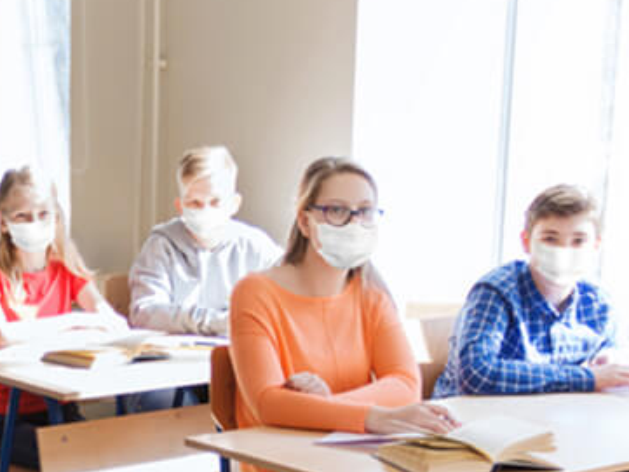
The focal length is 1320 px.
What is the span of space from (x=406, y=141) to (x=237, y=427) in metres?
1.62

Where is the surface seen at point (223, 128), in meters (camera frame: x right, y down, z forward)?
(-0.34, -0.39, 4.89)

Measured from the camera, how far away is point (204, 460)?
332 centimetres

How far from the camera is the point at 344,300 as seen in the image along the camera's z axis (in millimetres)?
3267

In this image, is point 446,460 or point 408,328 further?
point 408,328

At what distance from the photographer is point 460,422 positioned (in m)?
2.85

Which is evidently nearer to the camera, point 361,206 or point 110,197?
point 361,206

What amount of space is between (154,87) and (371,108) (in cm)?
103

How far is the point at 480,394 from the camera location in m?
3.36

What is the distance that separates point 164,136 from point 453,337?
1982 mm

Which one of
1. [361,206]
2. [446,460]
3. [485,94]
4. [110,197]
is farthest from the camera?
[110,197]

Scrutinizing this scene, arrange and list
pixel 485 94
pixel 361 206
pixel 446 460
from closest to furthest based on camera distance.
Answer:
pixel 446 460 → pixel 361 206 → pixel 485 94

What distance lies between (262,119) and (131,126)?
697 millimetres

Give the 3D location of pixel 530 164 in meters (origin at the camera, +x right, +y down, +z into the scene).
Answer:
(0.64, -0.21, 4.26)

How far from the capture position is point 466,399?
3.20m

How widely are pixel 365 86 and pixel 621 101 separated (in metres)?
0.84

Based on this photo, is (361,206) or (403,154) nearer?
(361,206)

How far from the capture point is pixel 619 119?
13.1 ft

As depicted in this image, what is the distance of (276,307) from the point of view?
3.16 m

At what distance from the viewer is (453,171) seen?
4.47 meters

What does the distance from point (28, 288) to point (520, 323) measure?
1677 millimetres

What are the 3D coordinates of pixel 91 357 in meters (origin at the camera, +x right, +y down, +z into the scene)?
(-0.60, 0.33, 3.54)

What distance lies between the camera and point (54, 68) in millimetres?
6019
